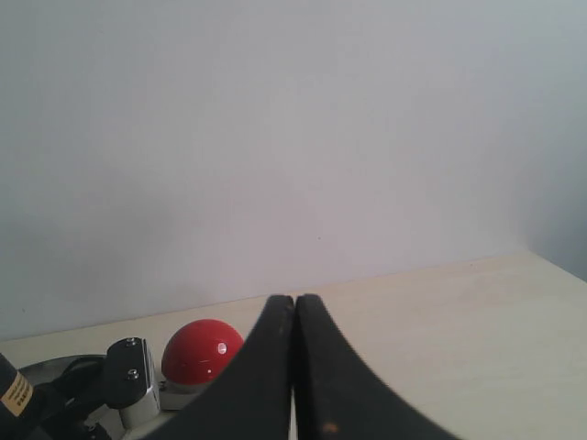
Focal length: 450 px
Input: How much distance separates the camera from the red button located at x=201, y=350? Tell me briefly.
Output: Around 0.472 m.
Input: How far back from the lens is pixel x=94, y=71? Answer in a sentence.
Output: That's 0.572 m.
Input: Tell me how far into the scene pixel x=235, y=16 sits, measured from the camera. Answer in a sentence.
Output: That's 0.563 m.
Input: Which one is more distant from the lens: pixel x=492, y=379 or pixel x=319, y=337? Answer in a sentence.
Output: That's pixel x=492, y=379.
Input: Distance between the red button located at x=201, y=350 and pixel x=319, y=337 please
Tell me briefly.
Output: 0.413 m
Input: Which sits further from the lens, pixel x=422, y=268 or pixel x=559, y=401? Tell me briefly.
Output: pixel x=422, y=268
